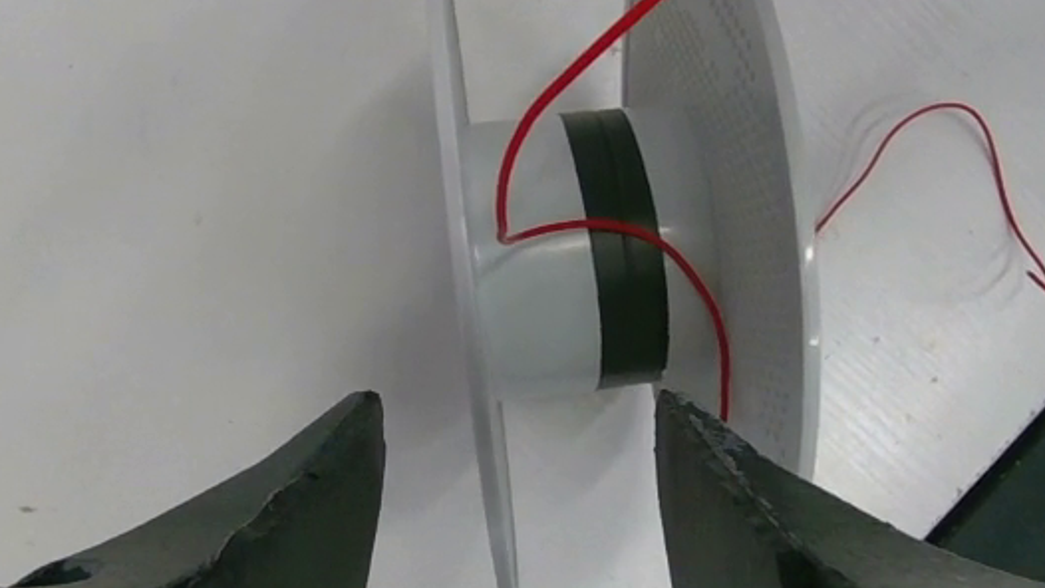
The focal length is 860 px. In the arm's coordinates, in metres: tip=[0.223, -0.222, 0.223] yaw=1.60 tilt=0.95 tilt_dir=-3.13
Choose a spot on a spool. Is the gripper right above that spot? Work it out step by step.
Spool: pixel (583, 320)
Spot straight below the gripper: (510, 403)
Gap right in the image ≈ 0.019 m
Gap up in the image ≈ 0.021 m
Image right, in the arm's axes = (cos(yaw), sin(yaw)) = (cos(1.60), sin(1.60)) = (-0.029, 1.000)
Image up, in the arm's axes = (-sin(yaw), cos(yaw)) = (-1.000, -0.029)
Move = gap right × image right + gap up × image up = 0.019 × (-0.029, 1.000) + 0.021 × (-1.000, -0.029) = (-0.022, 0.018) m
Goal = tip + move = (0.223, -0.222) + (-0.022, 0.018) = (0.201, -0.204) m
Distance to move = √((-0.022)² + 0.018²) = 0.028 m
Lined up (within 0.02 m)? 0.028 ≥ 0.02, so no
